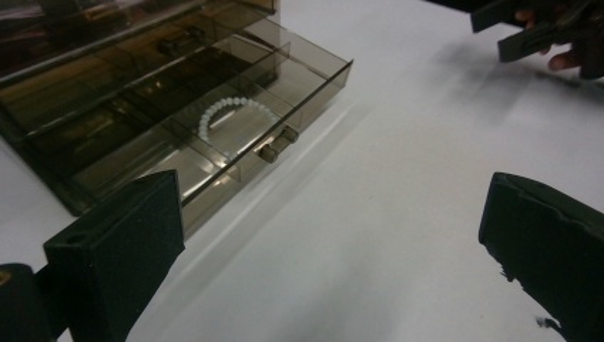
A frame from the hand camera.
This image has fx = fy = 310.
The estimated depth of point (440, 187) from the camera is 10 in.
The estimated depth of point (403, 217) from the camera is 9 in.
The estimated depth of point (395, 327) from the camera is 7 in.
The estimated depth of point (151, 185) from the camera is 3 in.
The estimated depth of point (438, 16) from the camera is 19 in.
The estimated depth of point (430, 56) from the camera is 16 in.
